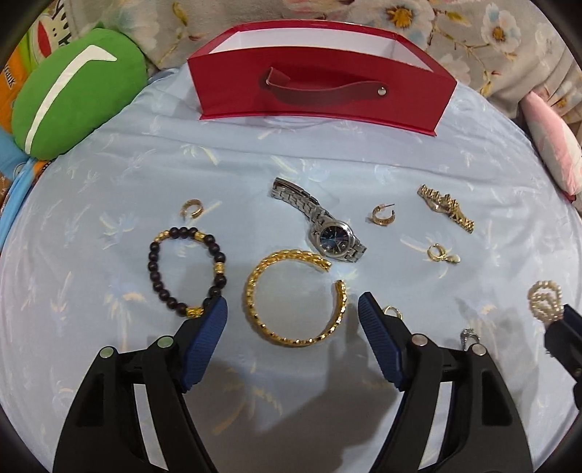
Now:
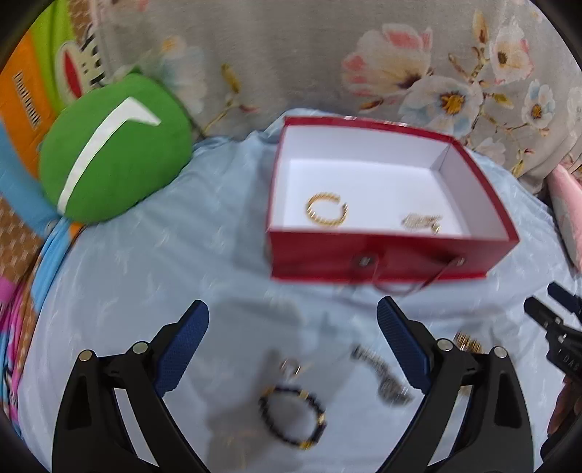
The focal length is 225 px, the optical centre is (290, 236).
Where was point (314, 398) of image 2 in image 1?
[213, 241]
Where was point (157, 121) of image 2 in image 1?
[115, 57]
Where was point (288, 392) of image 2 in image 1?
[182, 237]
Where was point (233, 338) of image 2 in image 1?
[144, 192]
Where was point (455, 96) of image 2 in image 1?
[402, 9]
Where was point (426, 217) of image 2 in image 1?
hidden
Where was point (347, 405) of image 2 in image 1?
[260, 252]
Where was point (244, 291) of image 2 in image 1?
[164, 152]
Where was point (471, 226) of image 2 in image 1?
hidden
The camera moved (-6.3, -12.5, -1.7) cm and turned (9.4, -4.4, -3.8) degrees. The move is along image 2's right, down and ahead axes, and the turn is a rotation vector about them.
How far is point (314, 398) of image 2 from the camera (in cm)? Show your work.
Same point in image 1: (213, 241)
Lens distortion: too large to triangulate
Depth ≈ 16.7 cm
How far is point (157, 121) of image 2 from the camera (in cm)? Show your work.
Same point in image 1: (115, 57)
Lens distortion: too large to triangulate
Depth ≈ 34.1 cm
